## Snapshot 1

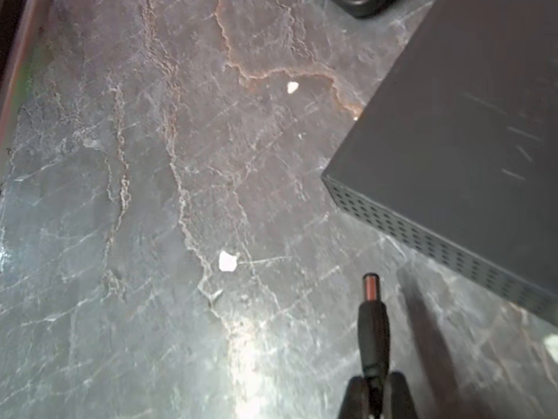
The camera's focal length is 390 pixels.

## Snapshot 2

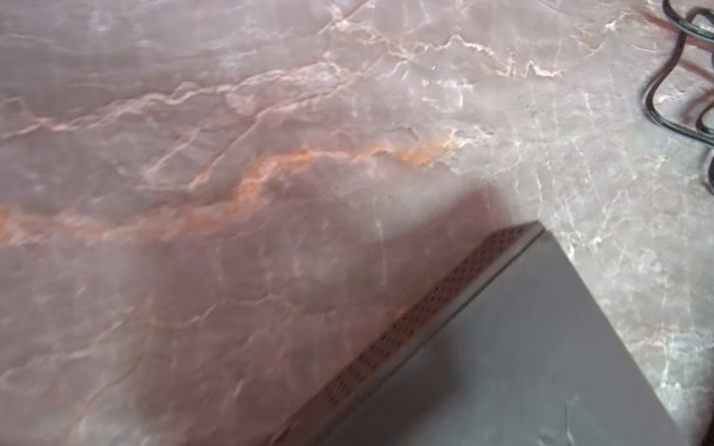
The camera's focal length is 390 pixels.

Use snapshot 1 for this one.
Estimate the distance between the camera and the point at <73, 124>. 23.0 cm
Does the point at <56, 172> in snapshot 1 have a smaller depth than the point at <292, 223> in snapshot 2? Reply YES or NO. NO
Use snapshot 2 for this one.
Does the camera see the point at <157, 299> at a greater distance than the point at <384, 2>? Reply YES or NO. NO
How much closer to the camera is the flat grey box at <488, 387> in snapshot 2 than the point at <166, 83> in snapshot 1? 9.8 cm
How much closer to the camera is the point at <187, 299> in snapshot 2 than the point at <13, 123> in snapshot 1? 12.2 cm
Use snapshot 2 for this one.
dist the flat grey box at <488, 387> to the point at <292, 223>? 8.0 cm
